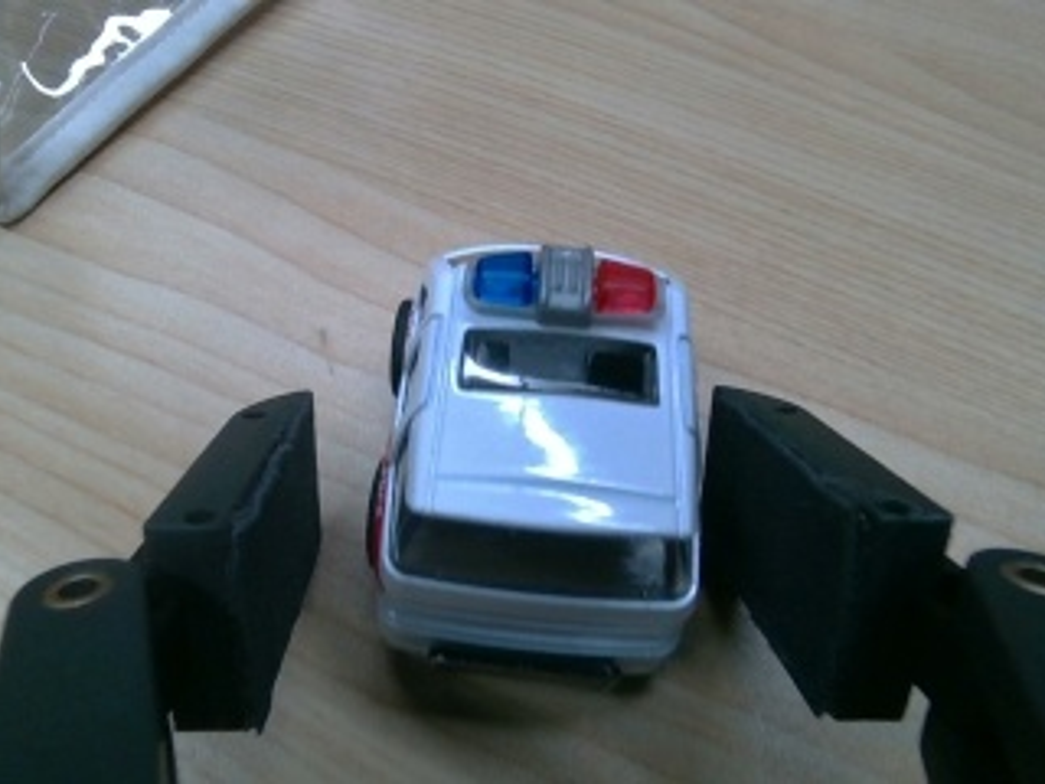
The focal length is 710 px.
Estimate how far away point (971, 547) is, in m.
0.108
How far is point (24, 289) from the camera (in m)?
0.133
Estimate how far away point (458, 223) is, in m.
0.141
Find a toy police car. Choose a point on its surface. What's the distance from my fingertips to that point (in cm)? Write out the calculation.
Where the fingertips would meet: pixel (509, 432), depth ≈ 11.2 cm
Toy police car: pixel (540, 475), depth ≈ 7.5 cm
Forward = object depth - fingertip depth = 7.5 - 11.2 = -3.7 cm
Right of the fingertips ≈ 0.0 cm
Down from the fingertips ≈ 0.2 cm
Straight-line distance = √(forward² + right² + down²) = √((-3.7)² + 0.0² + 0.2²) = 3.7 cm
